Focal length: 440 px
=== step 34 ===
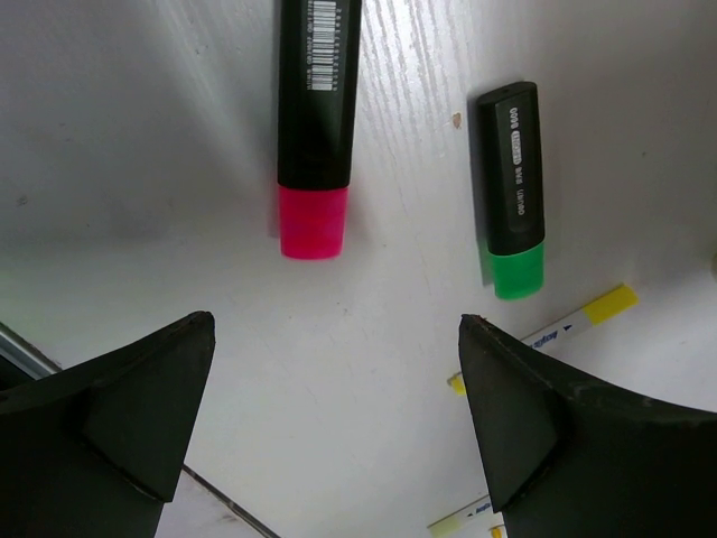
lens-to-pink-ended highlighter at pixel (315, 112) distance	15 cm
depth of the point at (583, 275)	25 cm
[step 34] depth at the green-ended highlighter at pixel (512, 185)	18 cm
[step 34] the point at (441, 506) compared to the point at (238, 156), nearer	the point at (238, 156)
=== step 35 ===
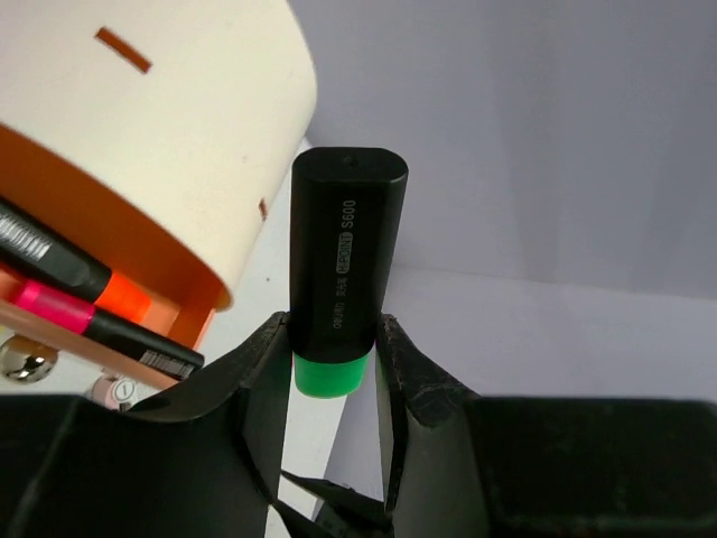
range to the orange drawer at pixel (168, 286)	28 cm
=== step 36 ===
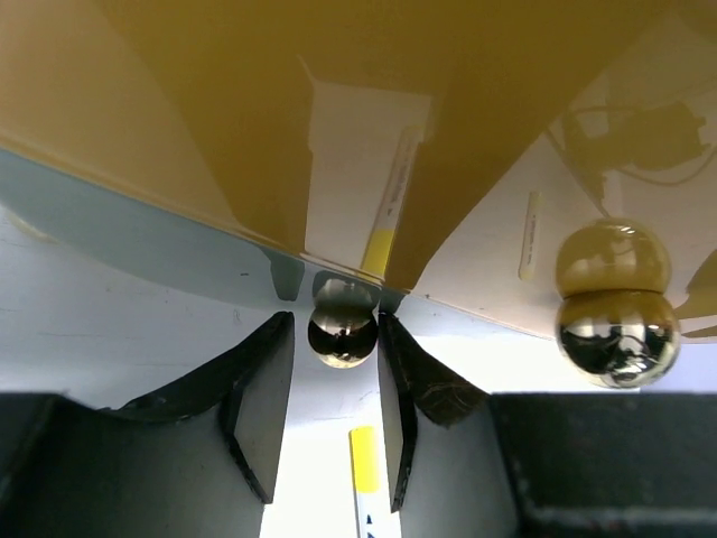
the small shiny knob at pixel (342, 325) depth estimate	14 cm
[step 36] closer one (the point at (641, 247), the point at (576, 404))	the point at (576, 404)
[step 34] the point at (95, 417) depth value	8 cm
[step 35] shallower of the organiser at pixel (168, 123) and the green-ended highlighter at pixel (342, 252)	the green-ended highlighter
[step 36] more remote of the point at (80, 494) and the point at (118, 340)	the point at (118, 340)
